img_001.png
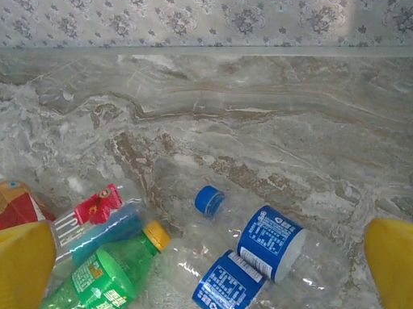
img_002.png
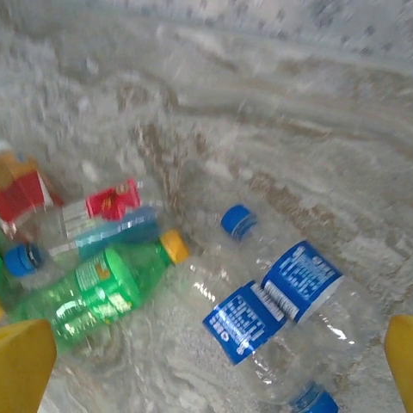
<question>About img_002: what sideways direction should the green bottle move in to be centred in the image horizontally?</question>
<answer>right</answer>
